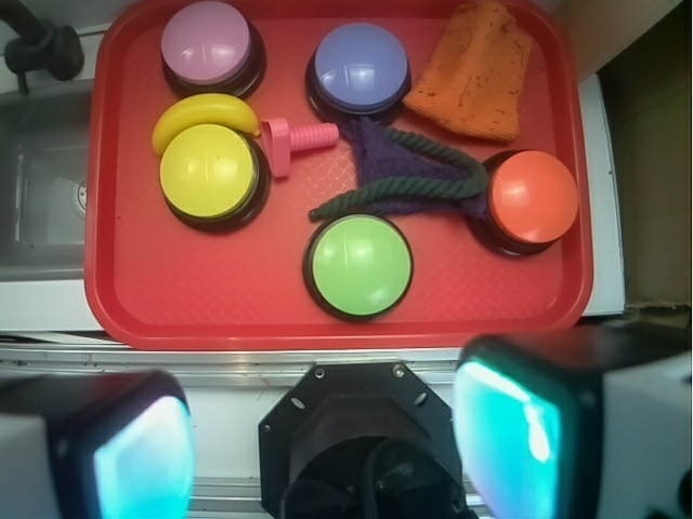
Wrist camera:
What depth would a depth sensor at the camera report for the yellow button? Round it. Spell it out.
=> eleven inches
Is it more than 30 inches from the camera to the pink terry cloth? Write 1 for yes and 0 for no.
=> not in frame
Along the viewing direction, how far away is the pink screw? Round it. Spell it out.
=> eleven inches
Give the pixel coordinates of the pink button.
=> (209, 44)
